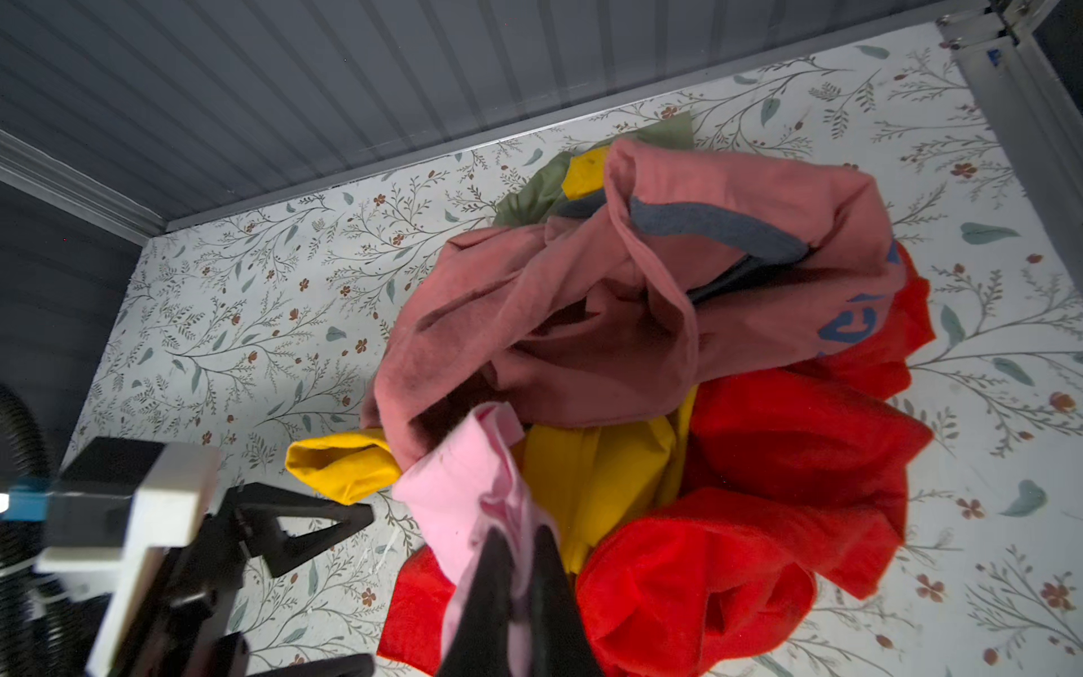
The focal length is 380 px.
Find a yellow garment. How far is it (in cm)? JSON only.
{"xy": [344, 464], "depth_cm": 20.4}
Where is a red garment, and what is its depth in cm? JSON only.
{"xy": [832, 501], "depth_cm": 18.5}
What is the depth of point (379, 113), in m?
0.50
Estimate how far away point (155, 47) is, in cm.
42.2
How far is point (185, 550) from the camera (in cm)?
20.7
